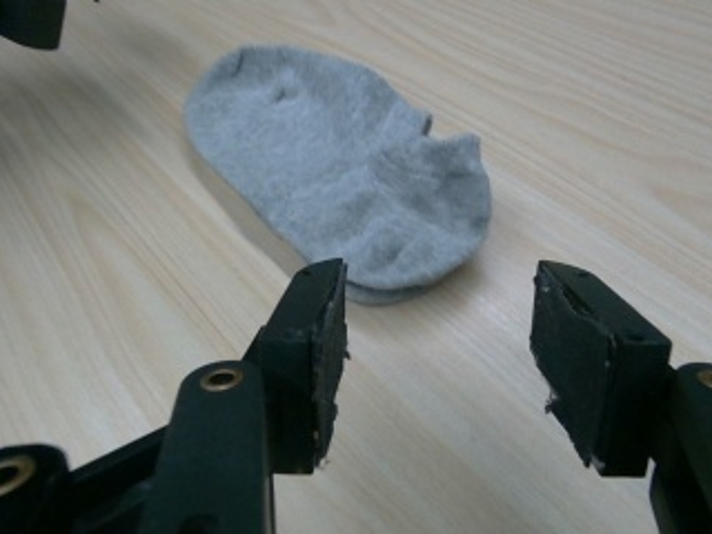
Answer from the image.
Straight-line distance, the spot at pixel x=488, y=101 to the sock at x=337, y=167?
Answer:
About 8.8 centimetres
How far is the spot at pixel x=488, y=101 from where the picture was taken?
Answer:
About 23.2 centimetres
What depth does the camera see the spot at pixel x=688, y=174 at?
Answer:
About 19.1 centimetres
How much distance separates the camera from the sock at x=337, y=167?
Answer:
About 20.4 centimetres
